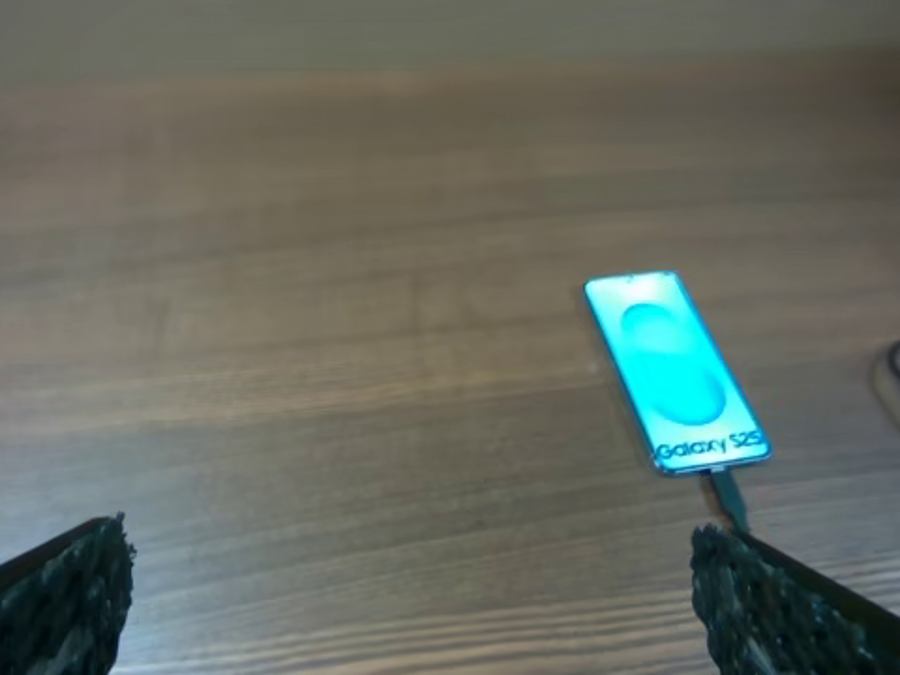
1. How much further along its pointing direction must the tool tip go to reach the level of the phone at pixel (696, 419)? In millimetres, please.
232
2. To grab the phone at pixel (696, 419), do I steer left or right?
right
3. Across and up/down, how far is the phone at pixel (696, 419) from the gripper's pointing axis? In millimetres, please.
161 right, then 129 down
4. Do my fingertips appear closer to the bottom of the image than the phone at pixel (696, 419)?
yes
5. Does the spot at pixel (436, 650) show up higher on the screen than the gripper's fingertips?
no
